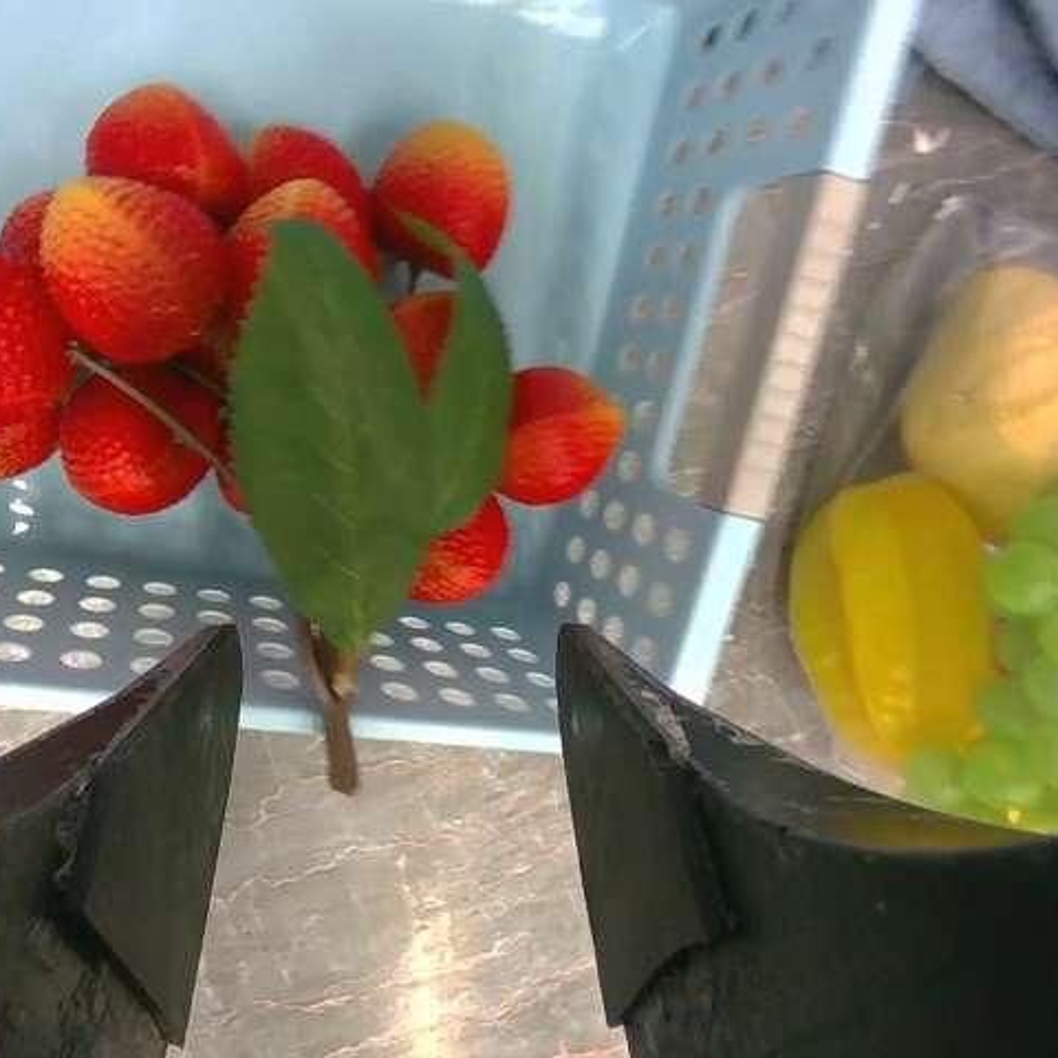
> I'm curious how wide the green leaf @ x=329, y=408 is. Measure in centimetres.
3.7 cm
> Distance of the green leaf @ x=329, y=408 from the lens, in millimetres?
154 mm
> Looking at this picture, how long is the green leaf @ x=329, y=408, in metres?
0.084 m
